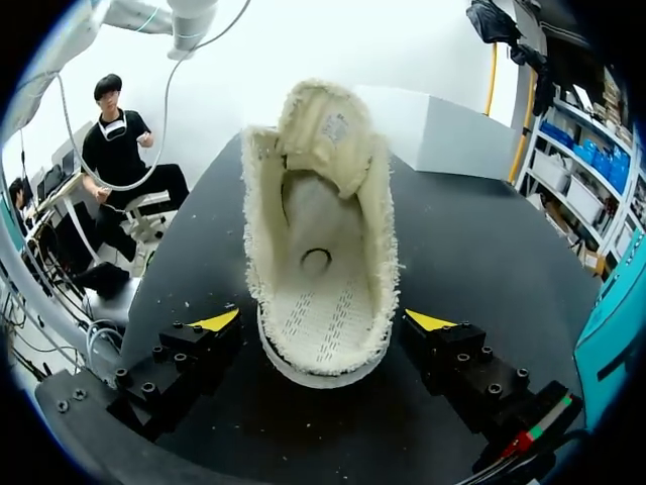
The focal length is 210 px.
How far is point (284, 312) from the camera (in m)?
0.12
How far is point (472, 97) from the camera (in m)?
1.18
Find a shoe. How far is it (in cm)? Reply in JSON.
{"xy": [319, 231], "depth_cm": 18.3}
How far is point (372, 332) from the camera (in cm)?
8.2
